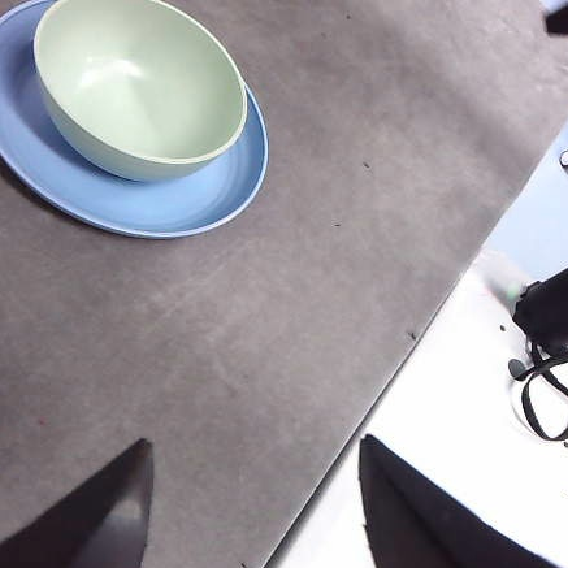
| remaining stroke from fingertips to the bowl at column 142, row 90 (centimetres) | 36.9 |
| the blue plate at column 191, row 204 lateral side vs the fingertips | left |
| hand lateral shift for the bowl (centimetres) | 8.8 to the left |
| axial distance tip to the blue plate (centimetres) | 31.4 |
